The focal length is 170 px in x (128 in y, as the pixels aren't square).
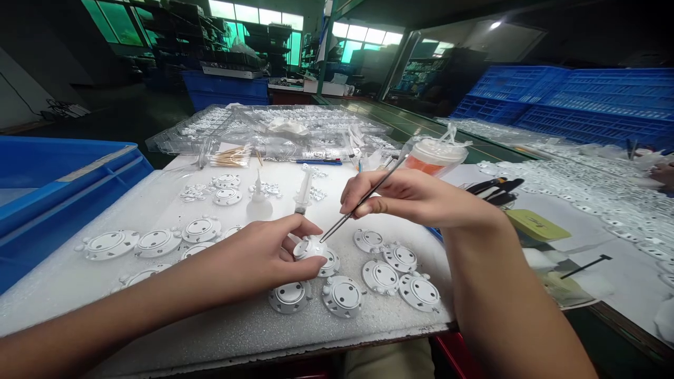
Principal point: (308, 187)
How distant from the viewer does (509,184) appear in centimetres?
23.8

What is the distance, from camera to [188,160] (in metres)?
0.38

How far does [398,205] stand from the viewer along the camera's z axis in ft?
0.45

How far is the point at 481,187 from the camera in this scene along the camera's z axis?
0.836ft

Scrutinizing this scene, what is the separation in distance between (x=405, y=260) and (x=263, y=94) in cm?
178.9

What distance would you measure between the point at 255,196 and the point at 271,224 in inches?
3.00

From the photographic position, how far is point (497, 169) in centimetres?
46.9

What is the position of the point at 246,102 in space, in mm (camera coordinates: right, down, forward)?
(-558, -1010, 1484)

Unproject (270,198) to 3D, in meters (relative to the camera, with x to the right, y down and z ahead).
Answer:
(-0.065, 0.026, 0.282)

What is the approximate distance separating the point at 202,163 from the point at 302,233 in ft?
0.96

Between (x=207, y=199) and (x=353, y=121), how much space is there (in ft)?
2.04

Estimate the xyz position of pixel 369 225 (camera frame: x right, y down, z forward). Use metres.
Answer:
(0.097, 0.081, 0.264)

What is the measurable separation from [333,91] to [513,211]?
176.5 cm

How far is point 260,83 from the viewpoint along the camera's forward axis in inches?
55.16

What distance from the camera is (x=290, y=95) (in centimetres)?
161.0

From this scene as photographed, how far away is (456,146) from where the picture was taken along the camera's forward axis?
0.891 feet

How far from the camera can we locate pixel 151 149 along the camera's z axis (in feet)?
1.16
